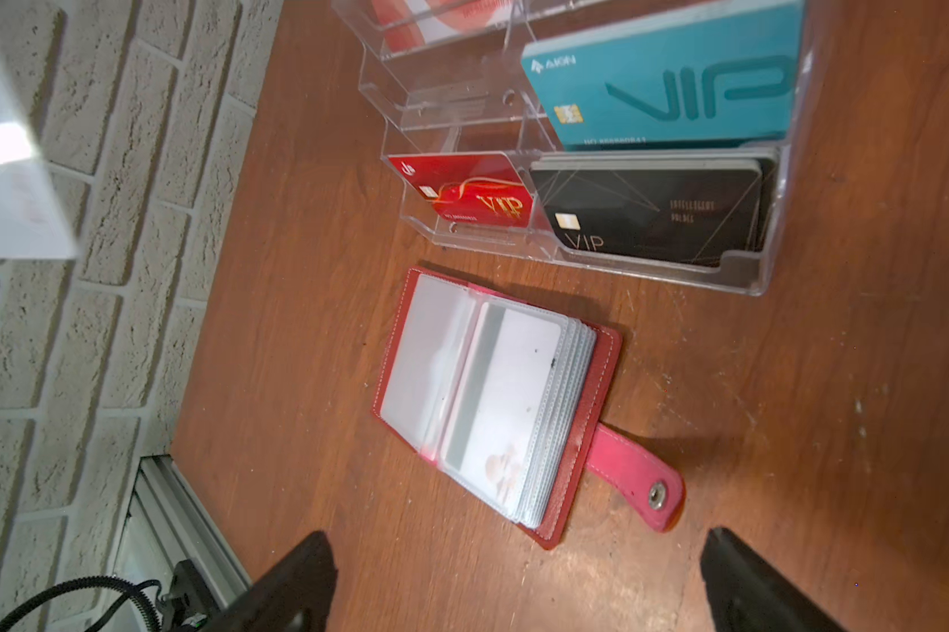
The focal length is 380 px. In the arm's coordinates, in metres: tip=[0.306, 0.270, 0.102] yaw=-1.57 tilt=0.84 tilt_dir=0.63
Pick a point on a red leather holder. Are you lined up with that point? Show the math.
Red leather holder: pixel (621, 460)
Going straight down, the gripper lands at: (622, 489)
Offset right in the picture ~ -0.002 m
Offset up in the picture ~ 0.010 m
Picture right, in the arm's axes = (cos(yaw), sin(yaw)) = (cos(-1.57), sin(-1.57)) = (0.001, -1.000)
Picture up, in the arm's axes = (-sin(yaw), cos(yaw)) = (1.000, 0.001)
Move = offset right * picture right + offset up * picture up = -0.002 * (0.001, -1.000) + 0.010 * (1.000, 0.001) = (0.010, 0.002) m
Target = tip + move = (0.306, 0.270) + (0.010, 0.002) = (0.316, 0.272) m
Length of the move = sqrt(0.010**2 + 0.002**2) = 0.010 m
Lined up (within 0.02 m)? 0.010 < 0.02, so yes
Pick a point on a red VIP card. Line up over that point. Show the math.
Red VIP card: pixel (473, 188)
Going straight down, the gripper lands at: (622, 489)
Offset right in the picture ~ -0.067 m
Offset up in the picture ~ 0.142 m
Picture right, in the arm's axes = (cos(yaw), sin(yaw)) = (cos(-1.57), sin(-1.57)) = (0.001, -1.000)
Picture up, in the arm's axes = (-sin(yaw), cos(yaw)) = (1.000, 0.001)
Move = offset right * picture right + offset up * picture up = -0.067 * (0.001, -1.000) + 0.142 * (1.000, 0.001) = (0.142, 0.067) m
Target = tip + move = (0.306, 0.270) + (0.142, 0.067) = (0.448, 0.337) m
Length of the move = sqrt(0.142**2 + 0.067**2) = 0.157 m
Lined up before moving (within 0.02 m)? 0.157 >= 0.02, so no
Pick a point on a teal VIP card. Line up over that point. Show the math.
Teal VIP card: pixel (689, 74)
Going straight down, the gripper lands at: (622, 489)
Offset right in the picture ~ 0.045 m
Offset up in the picture ~ 0.128 m
Picture right, in the arm's axes = (cos(yaw), sin(yaw)) = (cos(-1.57), sin(-1.57)) = (0.001, -1.000)
Picture up, in the arm's axes = (-sin(yaw), cos(yaw)) = (1.000, 0.001)
Move = offset right * picture right + offset up * picture up = 0.045 * (0.001, -1.000) + 0.128 * (1.000, 0.001) = (0.128, -0.045) m
Target = tip + move = (0.306, 0.270) + (0.128, -0.045) = (0.434, 0.225) m
Length of the move = sqrt(0.128**2 + (-0.045)**2) = 0.136 m
Lined up before moving (within 0.02 m)? 0.136 >= 0.02, so no
